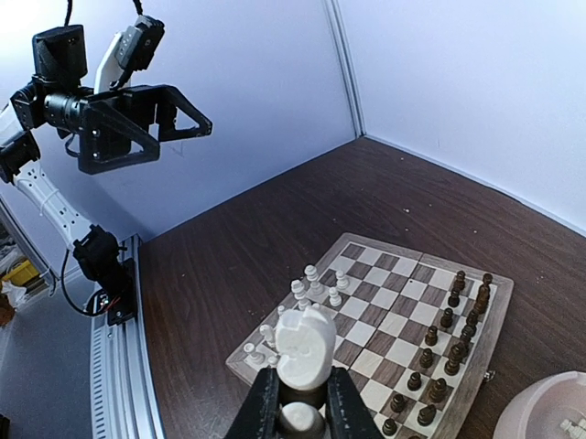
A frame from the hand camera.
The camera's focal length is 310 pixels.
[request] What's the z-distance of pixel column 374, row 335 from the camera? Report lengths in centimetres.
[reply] 35 centimetres
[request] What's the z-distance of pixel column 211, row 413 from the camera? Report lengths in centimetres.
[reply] 34 centimetres
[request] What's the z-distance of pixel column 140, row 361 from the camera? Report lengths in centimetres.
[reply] 42 centimetres
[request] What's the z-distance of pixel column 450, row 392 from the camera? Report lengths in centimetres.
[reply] 26 centimetres
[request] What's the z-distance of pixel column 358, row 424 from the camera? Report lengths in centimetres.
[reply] 6 centimetres
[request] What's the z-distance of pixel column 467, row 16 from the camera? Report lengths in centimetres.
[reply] 43 centimetres
